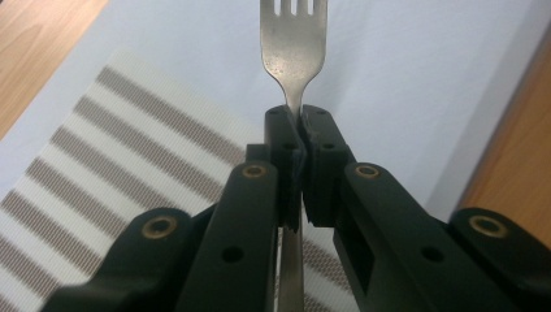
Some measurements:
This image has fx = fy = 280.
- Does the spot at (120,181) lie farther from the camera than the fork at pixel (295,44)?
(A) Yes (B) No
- A
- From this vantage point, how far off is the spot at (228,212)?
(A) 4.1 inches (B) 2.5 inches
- B
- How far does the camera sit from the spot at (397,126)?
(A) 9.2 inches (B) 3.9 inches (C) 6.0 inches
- C
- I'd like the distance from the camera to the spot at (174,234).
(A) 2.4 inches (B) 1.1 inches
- A
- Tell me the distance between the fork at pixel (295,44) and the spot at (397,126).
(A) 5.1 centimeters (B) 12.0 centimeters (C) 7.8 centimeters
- C
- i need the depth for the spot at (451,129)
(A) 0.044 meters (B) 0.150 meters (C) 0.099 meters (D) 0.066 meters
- B
